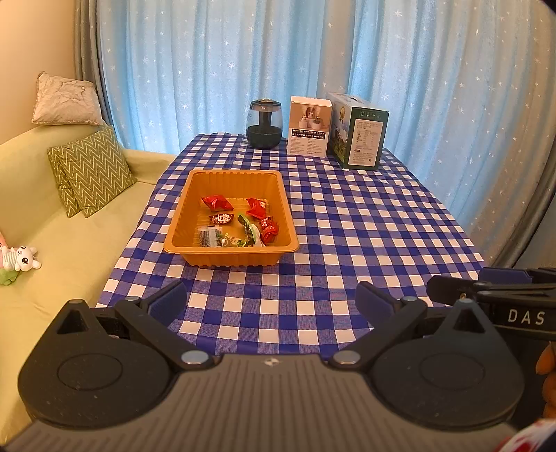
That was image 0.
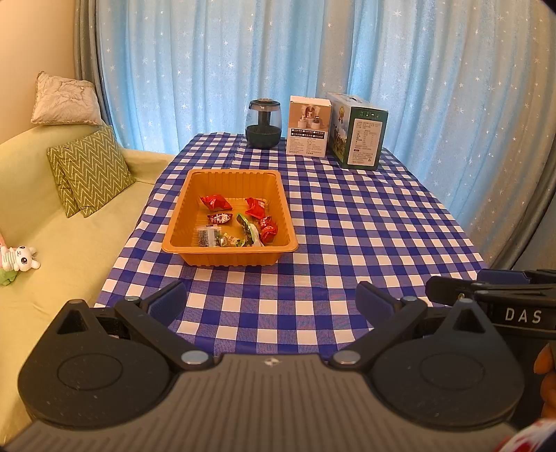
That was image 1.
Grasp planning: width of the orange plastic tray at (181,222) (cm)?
Roughly 21.7 centimetres.

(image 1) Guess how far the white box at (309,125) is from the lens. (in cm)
Roughly 79.7 centimetres.

